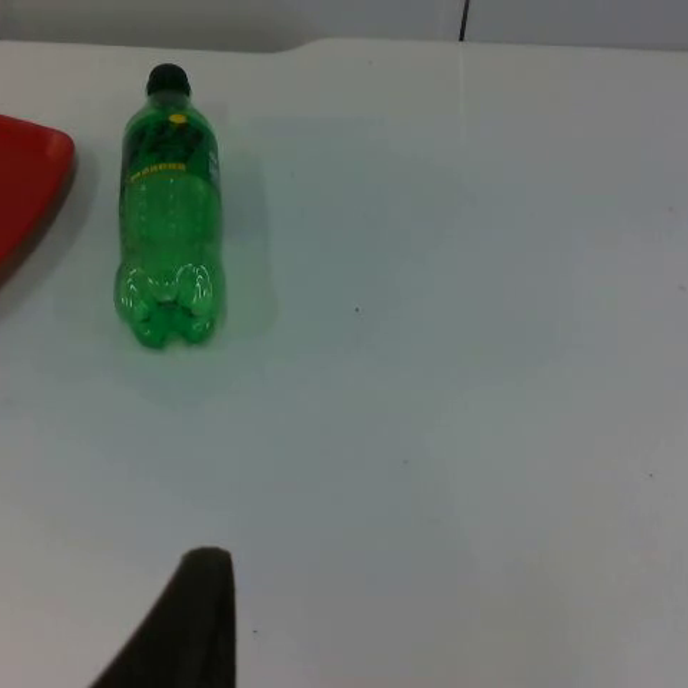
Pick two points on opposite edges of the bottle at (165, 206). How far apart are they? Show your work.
Real size: about 6.0 cm
Opposite edges: (119, 206), (220, 206)
Size in the image = 220 - 119 = 101 px
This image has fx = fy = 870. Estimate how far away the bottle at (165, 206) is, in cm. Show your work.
Depth = focal length * real size / size in the image = 870 * 6.0 / 101 = 51.7 cm
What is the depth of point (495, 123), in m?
0.656
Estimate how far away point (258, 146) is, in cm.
64.0
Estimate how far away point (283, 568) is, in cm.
42.1
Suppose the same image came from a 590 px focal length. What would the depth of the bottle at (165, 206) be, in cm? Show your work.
Depth = focal length * real size / size in the image = 590 * 6.0 / 101 = 35.0 cm
